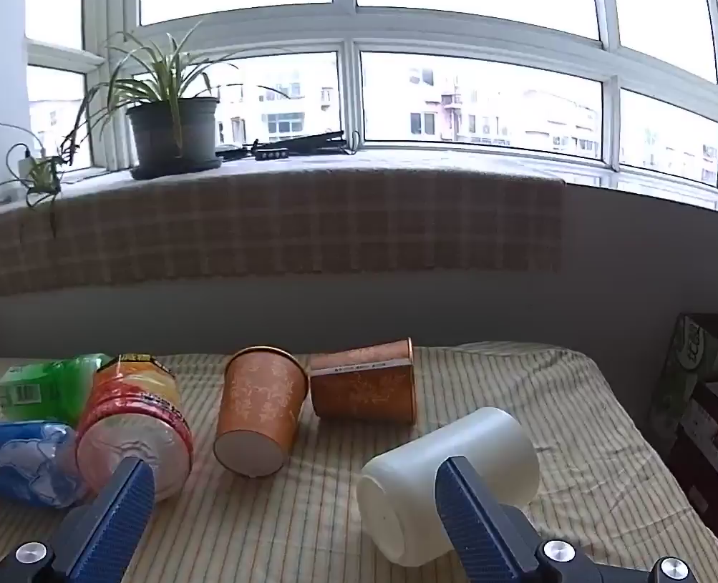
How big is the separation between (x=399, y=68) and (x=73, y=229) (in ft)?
3.425

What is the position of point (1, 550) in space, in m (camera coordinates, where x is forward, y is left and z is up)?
(0.189, 0.245, -0.175)

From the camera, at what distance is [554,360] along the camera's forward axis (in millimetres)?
451

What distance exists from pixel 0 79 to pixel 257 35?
727 millimetres

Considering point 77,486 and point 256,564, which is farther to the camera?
point 77,486

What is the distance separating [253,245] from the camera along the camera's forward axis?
54.2cm

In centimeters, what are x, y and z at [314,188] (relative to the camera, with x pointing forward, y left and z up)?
(52.8, 5.2, 12.6)

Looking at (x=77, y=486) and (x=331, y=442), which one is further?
(x=331, y=442)

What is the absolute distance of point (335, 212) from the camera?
539 millimetres

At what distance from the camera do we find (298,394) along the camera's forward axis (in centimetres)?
33.3

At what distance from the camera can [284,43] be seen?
1116 mm

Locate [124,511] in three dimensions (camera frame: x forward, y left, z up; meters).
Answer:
(0.080, 0.052, -0.049)

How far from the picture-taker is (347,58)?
1162mm

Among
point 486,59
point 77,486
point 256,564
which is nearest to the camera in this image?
point 256,564

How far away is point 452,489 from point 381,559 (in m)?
0.176

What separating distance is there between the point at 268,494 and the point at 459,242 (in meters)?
0.396

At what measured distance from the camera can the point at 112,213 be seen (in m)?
0.510

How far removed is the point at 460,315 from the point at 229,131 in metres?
0.980

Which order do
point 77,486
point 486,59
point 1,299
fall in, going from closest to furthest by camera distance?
point 77,486 < point 1,299 < point 486,59

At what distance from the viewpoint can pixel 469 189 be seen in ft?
1.776

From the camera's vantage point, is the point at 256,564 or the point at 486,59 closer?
the point at 256,564

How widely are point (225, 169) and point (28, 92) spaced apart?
57.3 centimetres

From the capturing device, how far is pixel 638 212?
0.567 meters
